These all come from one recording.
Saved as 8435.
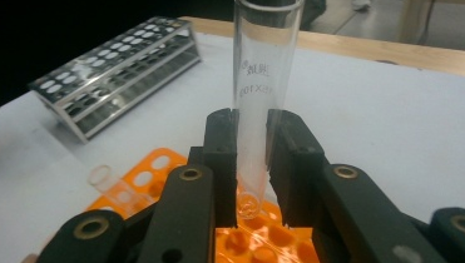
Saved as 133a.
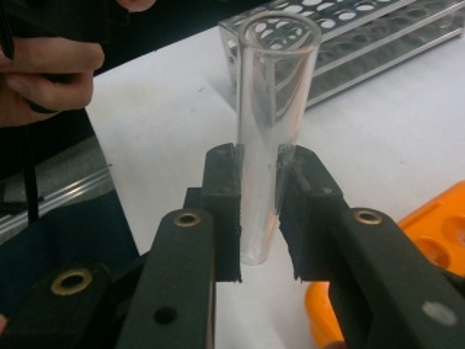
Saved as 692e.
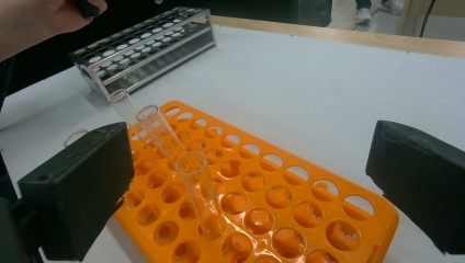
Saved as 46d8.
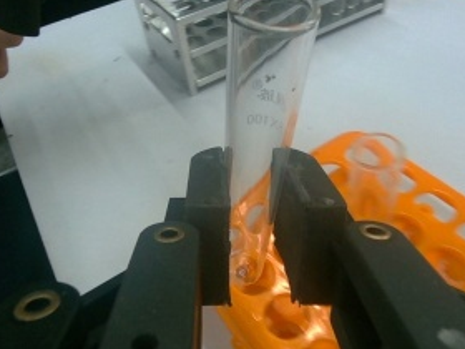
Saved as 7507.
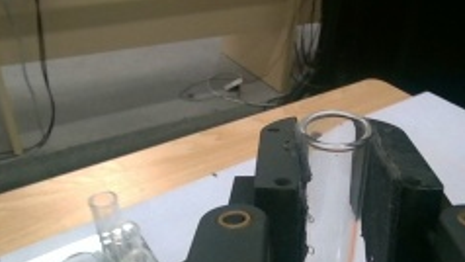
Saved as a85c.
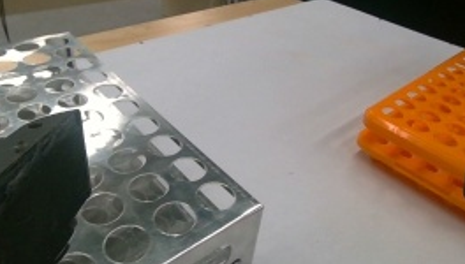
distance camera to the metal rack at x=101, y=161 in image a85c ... 20 cm
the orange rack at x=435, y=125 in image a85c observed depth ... 30 cm
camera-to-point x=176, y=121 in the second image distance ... 34 cm
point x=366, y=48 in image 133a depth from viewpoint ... 29 cm
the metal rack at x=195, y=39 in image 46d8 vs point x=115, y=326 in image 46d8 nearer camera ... Point x=115, y=326 in image 46d8
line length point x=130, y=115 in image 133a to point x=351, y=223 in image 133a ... 34 cm
